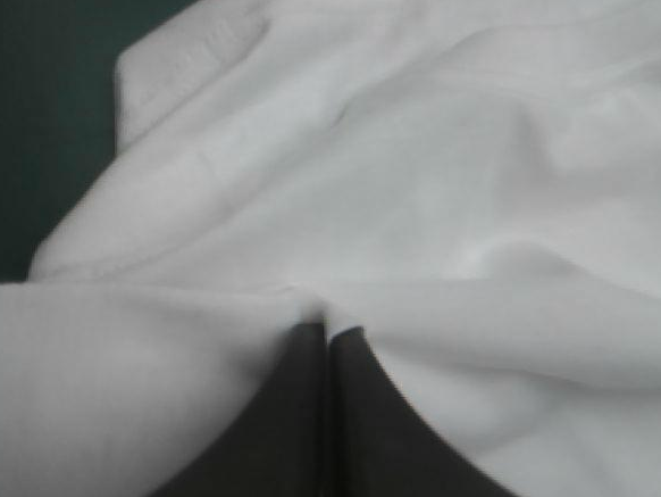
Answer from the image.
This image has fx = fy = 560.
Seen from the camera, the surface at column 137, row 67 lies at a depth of 14.3 centimetres.
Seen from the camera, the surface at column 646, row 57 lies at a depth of 19.2 centimetres.
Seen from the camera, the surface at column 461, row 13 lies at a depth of 17.5 centimetres.
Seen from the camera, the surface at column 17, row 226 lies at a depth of 13.3 centimetres.
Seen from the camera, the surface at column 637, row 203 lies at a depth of 17.9 centimetres.
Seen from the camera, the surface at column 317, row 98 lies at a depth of 15.2 centimetres.
